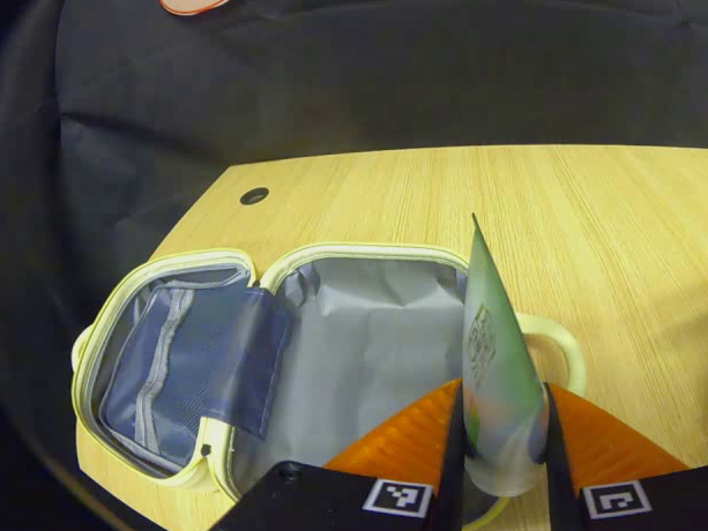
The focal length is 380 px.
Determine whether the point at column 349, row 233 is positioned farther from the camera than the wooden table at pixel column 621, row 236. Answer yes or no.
Yes.
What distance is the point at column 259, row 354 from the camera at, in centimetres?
Close to 32.2 cm.
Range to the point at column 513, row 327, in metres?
Approximately 0.113 m.
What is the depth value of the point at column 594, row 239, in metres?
About 0.377 m from the camera.
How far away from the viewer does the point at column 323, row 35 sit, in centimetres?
48.2 cm from the camera.
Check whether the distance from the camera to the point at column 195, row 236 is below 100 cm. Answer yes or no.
Yes.
